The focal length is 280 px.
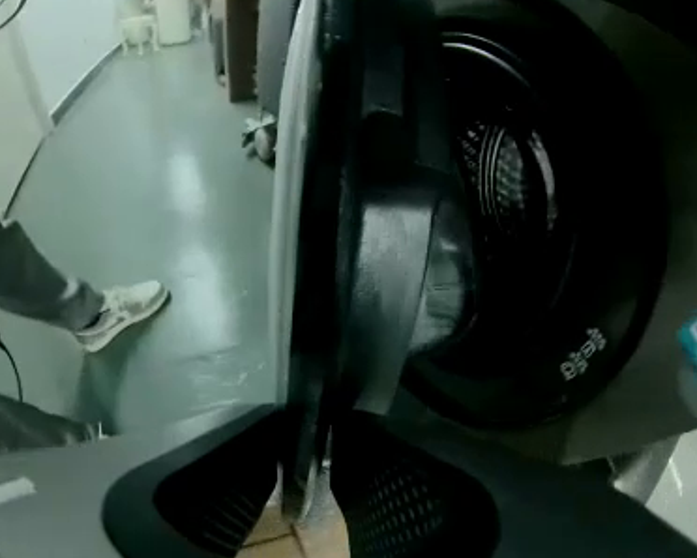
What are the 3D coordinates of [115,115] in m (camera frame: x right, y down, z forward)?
(-1.396, -1.012, 1.231)

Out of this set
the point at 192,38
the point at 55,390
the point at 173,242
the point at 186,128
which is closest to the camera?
the point at 55,390

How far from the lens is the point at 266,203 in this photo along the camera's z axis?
989 millimetres

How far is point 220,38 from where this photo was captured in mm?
1340

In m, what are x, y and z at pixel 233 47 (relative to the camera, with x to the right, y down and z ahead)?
(-0.602, -1.290, 1.217)

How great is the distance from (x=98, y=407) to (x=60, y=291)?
0.30 metres

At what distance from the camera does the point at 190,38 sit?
252.5 cm

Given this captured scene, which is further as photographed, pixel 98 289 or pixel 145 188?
pixel 145 188

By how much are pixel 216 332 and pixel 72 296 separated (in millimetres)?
350

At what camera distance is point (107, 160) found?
976mm

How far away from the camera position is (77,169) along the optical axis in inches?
35.57

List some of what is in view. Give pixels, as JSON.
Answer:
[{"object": "door", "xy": [355, 161]}, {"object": "washing machine", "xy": [608, 87]}]

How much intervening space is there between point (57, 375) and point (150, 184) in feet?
2.57

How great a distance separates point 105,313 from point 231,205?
0.57 metres

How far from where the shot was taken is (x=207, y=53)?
85.74 inches

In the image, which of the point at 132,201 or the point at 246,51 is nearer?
the point at 132,201

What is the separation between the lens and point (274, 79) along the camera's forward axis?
0.81m

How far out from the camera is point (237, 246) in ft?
2.78
